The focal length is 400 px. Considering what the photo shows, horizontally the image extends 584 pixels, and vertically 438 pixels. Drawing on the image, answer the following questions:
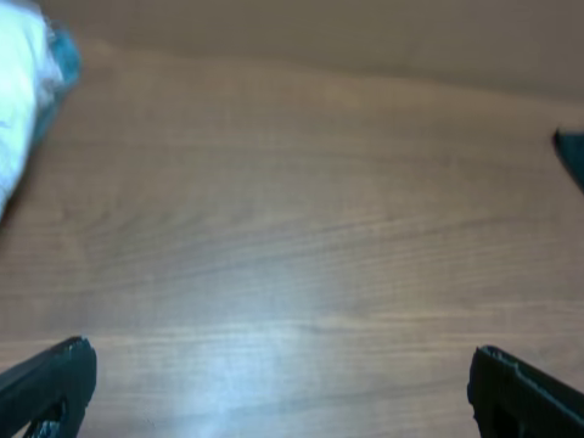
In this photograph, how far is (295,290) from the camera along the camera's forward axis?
401 millimetres

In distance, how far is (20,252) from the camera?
1.123ft

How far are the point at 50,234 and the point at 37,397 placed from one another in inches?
13.18

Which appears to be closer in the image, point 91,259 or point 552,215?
point 91,259

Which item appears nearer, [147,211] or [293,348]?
[293,348]

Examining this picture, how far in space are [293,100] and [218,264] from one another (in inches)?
10.43

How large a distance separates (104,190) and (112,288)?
0.11 metres

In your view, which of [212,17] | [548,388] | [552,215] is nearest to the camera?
[548,388]

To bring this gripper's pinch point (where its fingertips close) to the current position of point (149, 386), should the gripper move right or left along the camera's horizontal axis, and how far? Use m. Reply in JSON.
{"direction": "left", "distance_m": 0.115}

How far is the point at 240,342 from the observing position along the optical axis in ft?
1.18

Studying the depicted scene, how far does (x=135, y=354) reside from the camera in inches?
12.98

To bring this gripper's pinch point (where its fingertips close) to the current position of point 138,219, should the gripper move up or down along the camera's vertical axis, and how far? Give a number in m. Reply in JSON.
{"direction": "up", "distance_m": 0.033}

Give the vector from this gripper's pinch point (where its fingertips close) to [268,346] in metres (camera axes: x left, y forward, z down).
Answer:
(0.019, 0.270, 0.084)

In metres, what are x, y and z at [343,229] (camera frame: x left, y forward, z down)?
(-0.059, 0.456, 0.012)

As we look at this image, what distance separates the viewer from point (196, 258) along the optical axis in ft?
1.27

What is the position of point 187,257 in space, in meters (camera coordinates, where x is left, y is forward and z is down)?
(0.102, 0.385, 0.038)

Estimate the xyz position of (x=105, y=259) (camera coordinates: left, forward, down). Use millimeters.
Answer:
(173, 361, 38)

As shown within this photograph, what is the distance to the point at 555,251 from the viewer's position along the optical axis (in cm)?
53.7

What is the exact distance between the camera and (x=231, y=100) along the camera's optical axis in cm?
50.6

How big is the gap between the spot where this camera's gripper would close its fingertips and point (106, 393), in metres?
0.28

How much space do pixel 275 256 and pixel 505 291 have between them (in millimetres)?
287

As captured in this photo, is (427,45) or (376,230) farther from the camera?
(427,45)

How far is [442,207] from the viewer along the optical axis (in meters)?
0.52

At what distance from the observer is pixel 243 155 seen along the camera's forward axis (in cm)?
46.8

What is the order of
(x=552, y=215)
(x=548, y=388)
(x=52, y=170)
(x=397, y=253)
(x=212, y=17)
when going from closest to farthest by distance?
(x=548, y=388)
(x=52, y=170)
(x=397, y=253)
(x=212, y=17)
(x=552, y=215)

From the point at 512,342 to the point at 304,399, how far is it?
255 millimetres

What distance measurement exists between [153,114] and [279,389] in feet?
1.09
